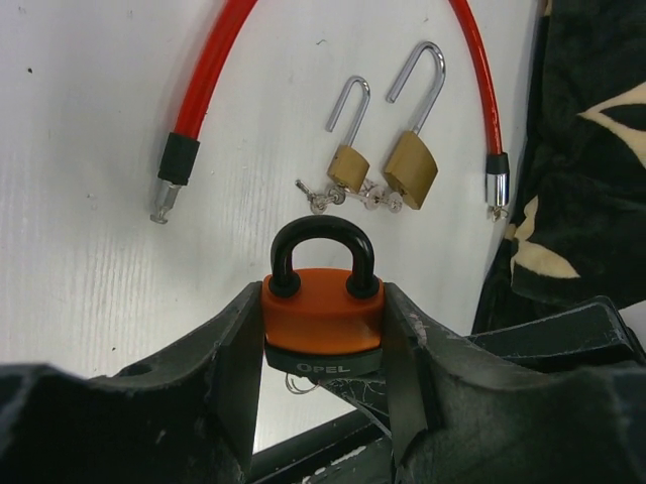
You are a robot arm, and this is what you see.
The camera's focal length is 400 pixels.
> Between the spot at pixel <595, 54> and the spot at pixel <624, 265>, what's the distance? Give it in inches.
It's about 9.0 in.
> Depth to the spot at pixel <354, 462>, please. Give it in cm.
Roughly 38.7 cm from the viewpoint.
